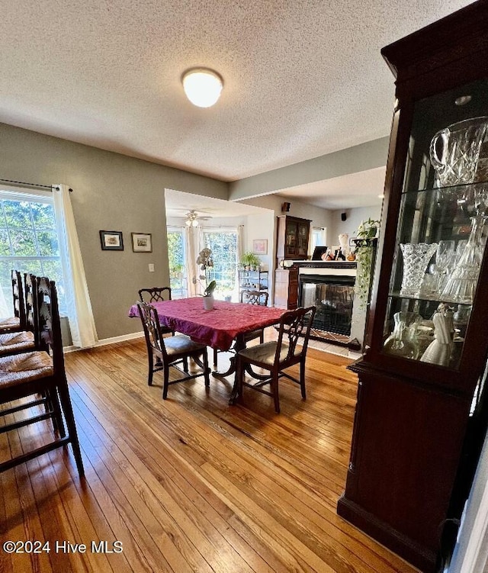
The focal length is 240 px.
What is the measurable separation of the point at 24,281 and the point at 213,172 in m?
3.07

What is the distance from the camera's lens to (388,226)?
981 mm

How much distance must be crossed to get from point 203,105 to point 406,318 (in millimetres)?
2052

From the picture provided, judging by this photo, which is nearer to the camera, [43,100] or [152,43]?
[152,43]

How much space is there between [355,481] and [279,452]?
54 cm

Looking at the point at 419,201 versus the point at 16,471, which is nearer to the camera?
the point at 419,201

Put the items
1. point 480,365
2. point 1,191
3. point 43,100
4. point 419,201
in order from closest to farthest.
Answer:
point 480,365 → point 419,201 → point 43,100 → point 1,191

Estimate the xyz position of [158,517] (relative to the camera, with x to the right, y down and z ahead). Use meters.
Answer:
(-0.42, 1.14, 1.18)

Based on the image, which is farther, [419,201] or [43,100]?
[43,100]

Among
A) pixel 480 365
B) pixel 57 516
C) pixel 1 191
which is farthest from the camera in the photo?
pixel 1 191

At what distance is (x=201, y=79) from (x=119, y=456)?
2651 millimetres

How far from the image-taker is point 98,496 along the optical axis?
4.22 ft

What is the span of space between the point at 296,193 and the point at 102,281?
4052 millimetres

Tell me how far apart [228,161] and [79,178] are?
6.50 feet

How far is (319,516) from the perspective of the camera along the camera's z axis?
1.20 m

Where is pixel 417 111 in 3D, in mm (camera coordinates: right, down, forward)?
(654, -658, 904)

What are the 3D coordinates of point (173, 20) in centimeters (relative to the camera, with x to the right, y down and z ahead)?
(-40, -150, 135)

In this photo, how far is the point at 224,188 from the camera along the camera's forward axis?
4602mm

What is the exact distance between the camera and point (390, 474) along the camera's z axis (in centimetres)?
105

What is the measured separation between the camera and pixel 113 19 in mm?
1348

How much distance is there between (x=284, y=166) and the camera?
3738 millimetres

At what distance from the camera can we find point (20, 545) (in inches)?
42.1

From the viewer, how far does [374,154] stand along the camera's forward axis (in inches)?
111
